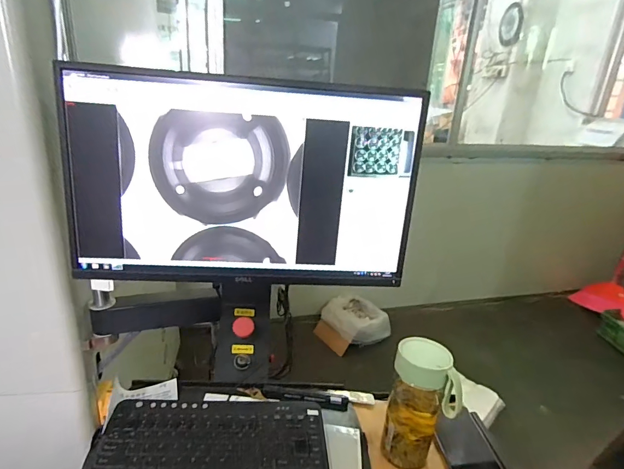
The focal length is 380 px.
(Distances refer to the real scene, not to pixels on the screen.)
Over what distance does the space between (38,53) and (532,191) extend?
9.003 ft

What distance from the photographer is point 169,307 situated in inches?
36.57

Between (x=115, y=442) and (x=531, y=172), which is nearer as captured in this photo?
(x=115, y=442)

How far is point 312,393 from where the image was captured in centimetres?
66.2

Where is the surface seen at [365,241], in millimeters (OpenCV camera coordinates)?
(90, 12, 659)

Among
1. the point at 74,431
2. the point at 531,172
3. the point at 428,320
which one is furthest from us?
the point at 531,172

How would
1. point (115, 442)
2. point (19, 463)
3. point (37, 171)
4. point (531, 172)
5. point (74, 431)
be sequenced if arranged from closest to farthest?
point (115, 442) → point (37, 171) → point (19, 463) → point (74, 431) → point (531, 172)

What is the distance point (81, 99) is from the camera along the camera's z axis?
0.533 meters

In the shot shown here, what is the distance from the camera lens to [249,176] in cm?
60.2

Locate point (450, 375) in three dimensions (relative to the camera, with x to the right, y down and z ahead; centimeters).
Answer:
(17.7, 18.0, 50.6)

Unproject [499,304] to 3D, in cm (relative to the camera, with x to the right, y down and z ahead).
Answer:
(100.9, 38.0, 214.5)

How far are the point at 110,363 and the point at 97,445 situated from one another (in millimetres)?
353

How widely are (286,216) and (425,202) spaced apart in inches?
94.47

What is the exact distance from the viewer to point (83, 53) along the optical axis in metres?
0.828

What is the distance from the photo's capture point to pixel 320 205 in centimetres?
63.1

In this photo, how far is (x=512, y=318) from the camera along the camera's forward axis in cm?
210.4

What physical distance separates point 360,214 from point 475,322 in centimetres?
172.0

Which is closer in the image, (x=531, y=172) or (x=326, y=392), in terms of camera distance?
(x=326, y=392)

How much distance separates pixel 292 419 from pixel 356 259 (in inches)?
10.75

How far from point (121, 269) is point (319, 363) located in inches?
62.05

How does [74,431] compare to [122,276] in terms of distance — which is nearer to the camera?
[122,276]

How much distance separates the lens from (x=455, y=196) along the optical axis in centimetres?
280.4

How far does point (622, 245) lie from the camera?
2373mm
